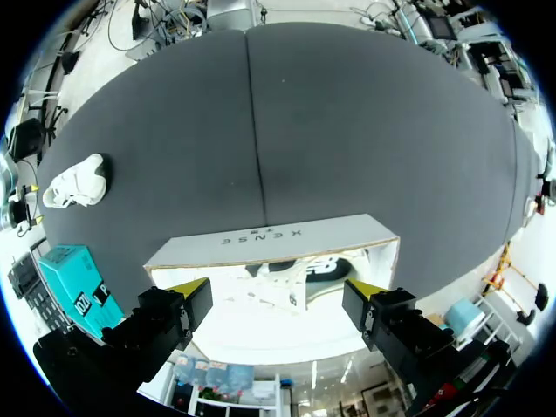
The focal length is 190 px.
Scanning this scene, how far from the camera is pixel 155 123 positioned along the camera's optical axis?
25.2cm

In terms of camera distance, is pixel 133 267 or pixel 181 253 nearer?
pixel 181 253

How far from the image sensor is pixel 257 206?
11.74 inches

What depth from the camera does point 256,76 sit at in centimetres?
23.8

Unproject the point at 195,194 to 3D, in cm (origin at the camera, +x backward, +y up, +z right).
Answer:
(-29.1, 2.4, -14.1)

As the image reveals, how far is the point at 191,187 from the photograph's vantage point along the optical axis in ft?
0.941

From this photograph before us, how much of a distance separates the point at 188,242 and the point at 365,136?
1.139 ft

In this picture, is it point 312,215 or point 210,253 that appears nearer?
point 210,253

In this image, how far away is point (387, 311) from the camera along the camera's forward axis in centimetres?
5.9

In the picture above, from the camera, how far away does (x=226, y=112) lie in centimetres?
25.4

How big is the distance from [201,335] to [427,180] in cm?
58.8

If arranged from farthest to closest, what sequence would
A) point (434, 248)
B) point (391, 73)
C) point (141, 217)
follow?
point (434, 248), point (141, 217), point (391, 73)

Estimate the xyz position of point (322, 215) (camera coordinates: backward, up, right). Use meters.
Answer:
(-0.304, -0.012, 0.075)

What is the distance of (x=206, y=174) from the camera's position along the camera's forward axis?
282 mm

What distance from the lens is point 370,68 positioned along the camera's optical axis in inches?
8.99

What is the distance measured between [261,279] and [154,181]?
0.257 m

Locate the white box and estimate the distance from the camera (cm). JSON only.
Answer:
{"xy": [260, 239], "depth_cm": 26.6}

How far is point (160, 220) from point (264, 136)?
0.248m
